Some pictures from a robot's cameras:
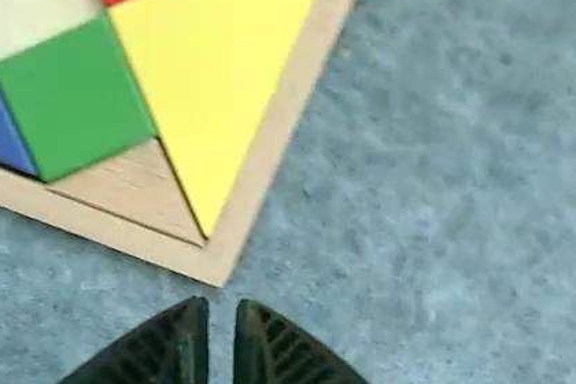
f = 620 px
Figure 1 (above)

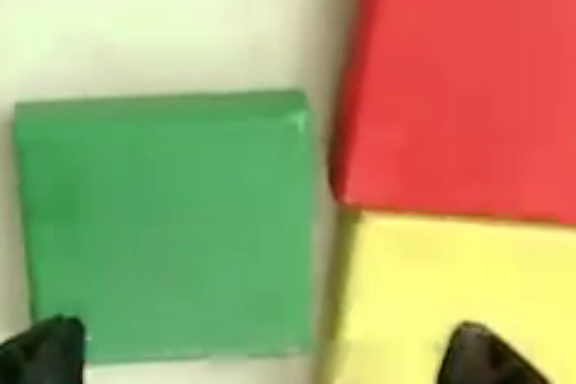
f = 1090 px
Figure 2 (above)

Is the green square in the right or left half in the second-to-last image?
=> left
